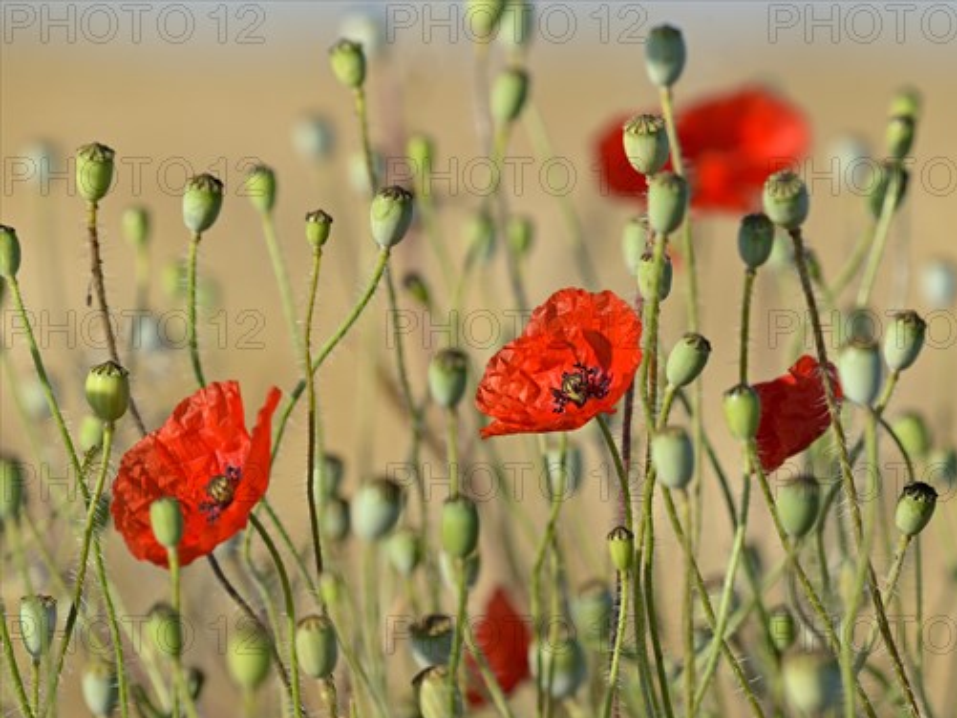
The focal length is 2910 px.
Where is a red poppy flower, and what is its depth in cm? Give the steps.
Location: (721, 149)
Edges: (602, 172), (807, 130)
Span in the image = sqrt((807 - 602)^2 + (172 - 130)^2) = 209 px
Physical span ≈ 7.3 cm
Depth = focal length * physical span / span in the image = 2910 * 7.3 / 209 = 101.6 cm
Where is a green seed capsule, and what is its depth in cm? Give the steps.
Location: (249, 655)
Edges: (249, 619), (249, 690)
Span in the image = 690 - 619 = 71 px
Physical span ≈ 1.5 cm
Depth = focal length * physical span / span in the image = 2910 * 1.5 / 71 = 61.5 cm
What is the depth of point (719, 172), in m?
0.965
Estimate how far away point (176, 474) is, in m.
0.637
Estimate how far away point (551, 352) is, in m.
0.641
